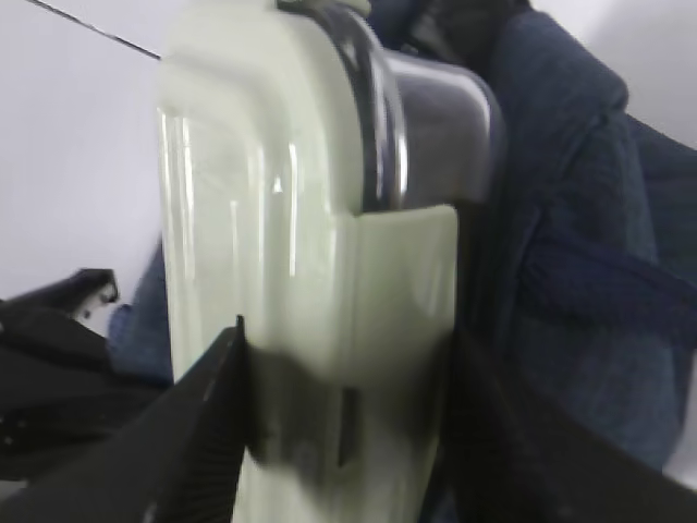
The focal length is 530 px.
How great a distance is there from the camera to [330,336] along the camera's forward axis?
9.0 cm

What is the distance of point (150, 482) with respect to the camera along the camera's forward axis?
6.3cm

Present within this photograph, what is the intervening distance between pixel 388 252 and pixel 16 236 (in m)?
0.64

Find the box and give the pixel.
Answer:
(283, 239)

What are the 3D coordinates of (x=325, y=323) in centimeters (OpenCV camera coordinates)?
(-0.4, 1.4, 9.0)

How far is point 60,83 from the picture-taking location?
557 millimetres

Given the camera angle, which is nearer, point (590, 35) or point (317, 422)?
point (317, 422)

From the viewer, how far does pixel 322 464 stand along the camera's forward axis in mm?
100

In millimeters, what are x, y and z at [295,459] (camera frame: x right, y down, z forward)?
(-11, 42, 103)

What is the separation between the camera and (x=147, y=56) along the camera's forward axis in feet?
1.88

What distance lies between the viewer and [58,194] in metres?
0.59

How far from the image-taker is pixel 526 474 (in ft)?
0.22

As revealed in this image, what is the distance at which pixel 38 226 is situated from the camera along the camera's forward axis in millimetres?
602

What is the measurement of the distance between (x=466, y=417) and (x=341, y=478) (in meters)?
0.03

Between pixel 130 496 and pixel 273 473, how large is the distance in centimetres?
5.3

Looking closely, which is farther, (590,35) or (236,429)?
(590,35)

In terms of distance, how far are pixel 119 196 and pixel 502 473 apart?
0.62 metres

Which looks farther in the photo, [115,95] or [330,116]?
[115,95]
